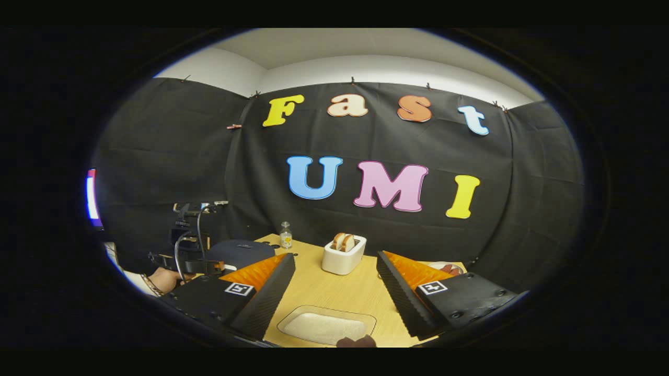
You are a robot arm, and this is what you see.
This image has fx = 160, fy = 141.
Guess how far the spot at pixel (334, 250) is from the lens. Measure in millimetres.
about 599 millimetres
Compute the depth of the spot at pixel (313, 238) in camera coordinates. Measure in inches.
about 36.9 inches
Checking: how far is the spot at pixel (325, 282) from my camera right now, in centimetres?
about 56.8 centimetres
